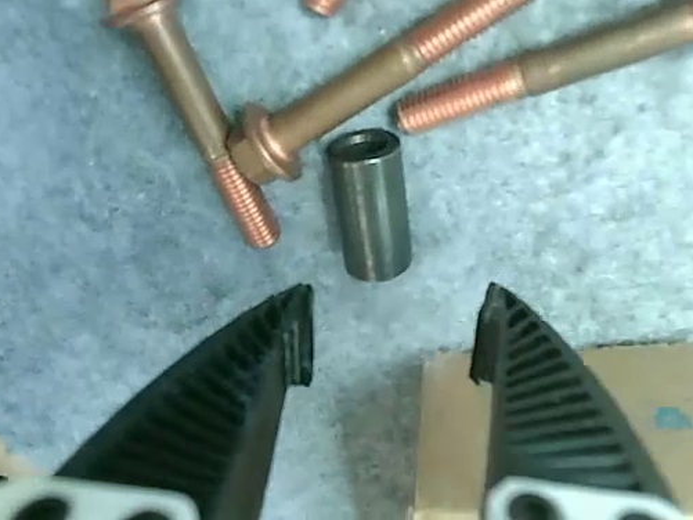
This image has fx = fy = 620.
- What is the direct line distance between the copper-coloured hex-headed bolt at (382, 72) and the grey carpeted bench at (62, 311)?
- The copper-coloured hex-headed bolt and the grey carpeted bench sit about 128mm from each other.
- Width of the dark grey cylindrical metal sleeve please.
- From the image, the width of the dark grey cylindrical metal sleeve is estimated at 17mm.
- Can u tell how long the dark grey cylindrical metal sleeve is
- At its longest, the dark grey cylindrical metal sleeve measures roughly 37mm.
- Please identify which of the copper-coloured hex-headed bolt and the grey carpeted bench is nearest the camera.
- Of the copper-coloured hex-headed bolt and the grey carpeted bench, nearest the camera position is the copper-coloured hex-headed bolt.
